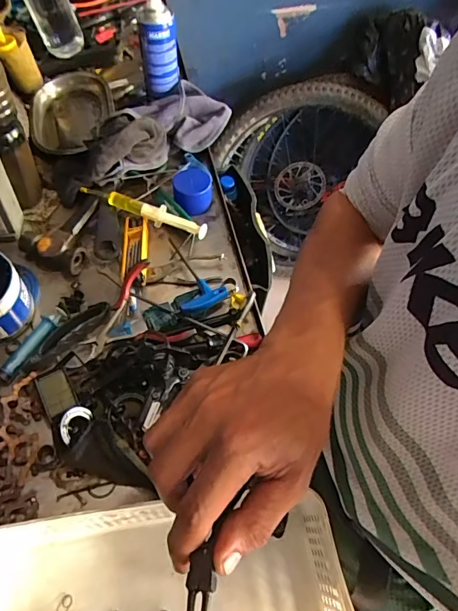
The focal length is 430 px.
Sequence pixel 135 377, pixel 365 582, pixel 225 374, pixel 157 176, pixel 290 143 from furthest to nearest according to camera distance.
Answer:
1. pixel 290 143
2. pixel 157 176
3. pixel 135 377
4. pixel 365 582
5. pixel 225 374

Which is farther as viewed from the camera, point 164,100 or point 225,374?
point 164,100

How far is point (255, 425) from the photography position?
0.804ft

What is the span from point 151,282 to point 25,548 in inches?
13.92

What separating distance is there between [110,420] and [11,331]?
0.636 ft

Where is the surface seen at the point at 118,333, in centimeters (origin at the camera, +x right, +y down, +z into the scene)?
(-15.1, 3.8, 57.6)

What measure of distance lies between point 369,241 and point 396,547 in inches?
9.75

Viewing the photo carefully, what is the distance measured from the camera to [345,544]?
39.5cm

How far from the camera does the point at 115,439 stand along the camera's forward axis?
0.492 m

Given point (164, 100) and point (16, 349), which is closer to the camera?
point (16, 349)

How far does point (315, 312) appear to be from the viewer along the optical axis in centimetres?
32.9

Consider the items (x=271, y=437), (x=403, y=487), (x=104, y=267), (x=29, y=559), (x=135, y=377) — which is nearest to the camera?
(x=271, y=437)

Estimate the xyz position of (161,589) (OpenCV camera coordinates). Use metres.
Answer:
(-0.068, 0.282, 0.432)

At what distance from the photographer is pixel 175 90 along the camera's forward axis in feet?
2.609

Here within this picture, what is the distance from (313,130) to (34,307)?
1111 millimetres

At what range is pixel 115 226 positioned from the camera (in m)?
0.698

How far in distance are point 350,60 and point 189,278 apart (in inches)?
45.52

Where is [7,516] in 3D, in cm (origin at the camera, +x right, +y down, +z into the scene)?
(-23.6, 22.4, 45.0)

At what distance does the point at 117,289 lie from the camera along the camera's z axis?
24.73 inches

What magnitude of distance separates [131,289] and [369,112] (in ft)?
3.437

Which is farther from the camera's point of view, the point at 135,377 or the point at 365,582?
the point at 135,377

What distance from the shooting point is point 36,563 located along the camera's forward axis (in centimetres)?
42.9

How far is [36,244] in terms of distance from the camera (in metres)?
0.609
